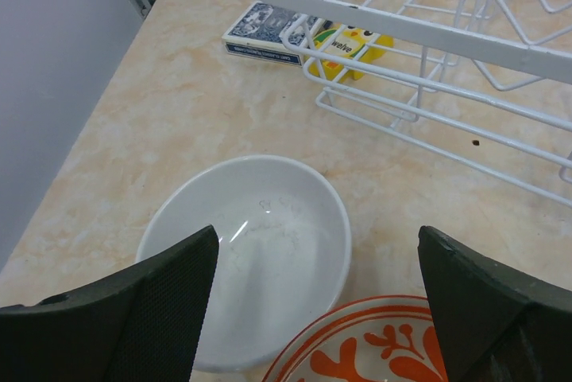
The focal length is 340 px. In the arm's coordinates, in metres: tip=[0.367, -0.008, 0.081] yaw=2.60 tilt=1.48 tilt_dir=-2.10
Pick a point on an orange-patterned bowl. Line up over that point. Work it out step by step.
Orange-patterned bowl: at (357, 341)
Where the gripper would land: (329, 266)
Error right in the picture ~ 0.013 m
Error up in the picture ~ -0.041 m
Picture right, in the arm's axes = (cos(yaw), sin(yaw)) = (cos(2.60), sin(2.60)) = (-0.857, 0.516)
Picture up, in the arm's axes = (-sin(yaw), cos(yaw)) = (-0.516, -0.857)
Move = error right * picture right + error up * picture up = 0.013 * (-0.857, 0.516) + (-0.041) * (-0.516, -0.857) = (0.010, 0.042) m
Target = tip + move = (0.367, -0.008) + (0.010, 0.042) = (0.377, 0.034) m
Distance to move = sqrt(0.010**2 + 0.042**2) = 0.043 m
Lined up before the move (within 0.02 m)? 0.043 >= 0.02, so no
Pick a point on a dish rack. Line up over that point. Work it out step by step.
Dish rack: at (491, 49)
Where the gripper would land: (329, 266)
Error right in the picture ~ 0.071 m
Error up in the picture ~ 0.041 m
Picture right, in the arm's axes = (cos(yaw), sin(yaw)) = (cos(2.60), sin(2.60)) = (-0.857, 0.516)
Picture up, in the arm's axes = (-sin(yaw), cos(yaw)) = (-0.516, -0.857)
Move = error right * picture right + error up * picture up = 0.071 * (-0.857, 0.516) + 0.041 * (-0.516, -0.857) = (-0.082, 0.001) m
Target = tip + move = (0.367, -0.008) + (-0.082, 0.001) = (0.285, -0.007) m
Distance to move = sqrt((-0.082)**2 + 0.001**2) = 0.082 m
Lined up before the move (within 0.02 m)? 0.082 >= 0.02, so no
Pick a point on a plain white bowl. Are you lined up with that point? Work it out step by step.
Plain white bowl: at (269, 199)
Where the gripper would land: (329, 266)
Error right in the picture ~ -0.036 m
Error up in the picture ~ 0.047 m
Picture right, in the arm's axes = (cos(yaw), sin(yaw)) = (cos(2.60), sin(2.60)) = (-0.857, 0.516)
Picture up, in the arm's axes = (-sin(yaw), cos(yaw)) = (-0.516, -0.857)
Move = error right * picture right + error up * picture up = -0.036 * (-0.857, 0.516) + 0.047 * (-0.516, -0.857) = (0.007, -0.059) m
Target = tip + move = (0.367, -0.008) + (0.007, -0.059) = (0.374, -0.067) m
Distance to move = sqrt(0.007**2 + (-0.059)**2) = 0.059 m
Lined up (within 0.02 m)? 0.059 >= 0.02, so no
